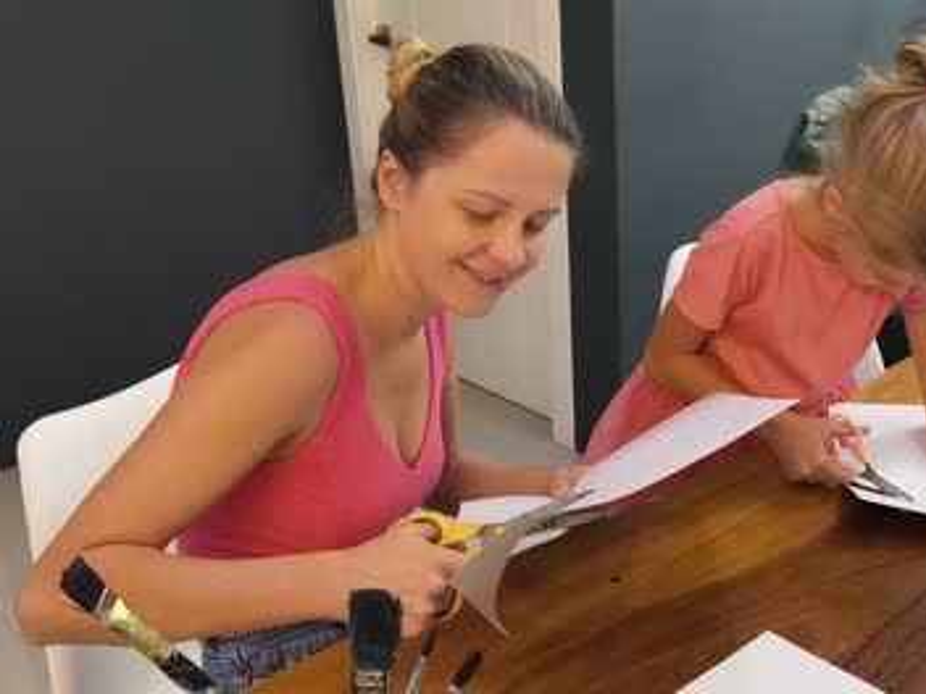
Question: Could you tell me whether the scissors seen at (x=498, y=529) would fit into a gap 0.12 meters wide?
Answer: yes

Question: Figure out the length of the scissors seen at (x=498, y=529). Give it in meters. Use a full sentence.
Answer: Judging from the image, the scissors seen at (x=498, y=529) are about 0.2 meters long.

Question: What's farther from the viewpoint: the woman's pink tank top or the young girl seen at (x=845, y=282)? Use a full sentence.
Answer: Comparing the young girl seen at (x=845, y=282) and the woman's pink tank top, the more distant object is the young girl.

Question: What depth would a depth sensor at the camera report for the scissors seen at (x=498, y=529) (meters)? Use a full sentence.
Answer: The picture puts the scissors seen at (x=498, y=529) at a depth of 1.5 meters.

